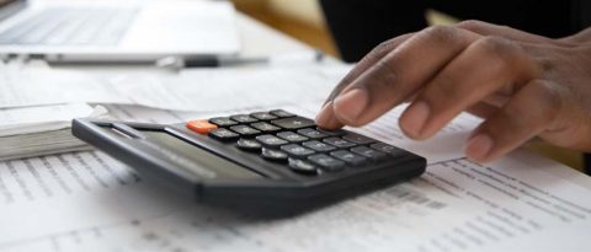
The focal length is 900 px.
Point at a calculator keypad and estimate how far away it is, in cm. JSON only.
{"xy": [298, 141], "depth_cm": 40.8}
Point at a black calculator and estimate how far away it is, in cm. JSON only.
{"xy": [254, 159], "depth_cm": 38.1}
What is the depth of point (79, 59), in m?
0.66
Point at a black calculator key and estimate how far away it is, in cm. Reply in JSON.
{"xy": [293, 123], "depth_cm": 44.4}
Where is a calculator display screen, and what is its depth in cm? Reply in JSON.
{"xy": [200, 156], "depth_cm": 37.9}
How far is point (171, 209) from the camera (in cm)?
36.5
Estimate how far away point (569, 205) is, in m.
0.39
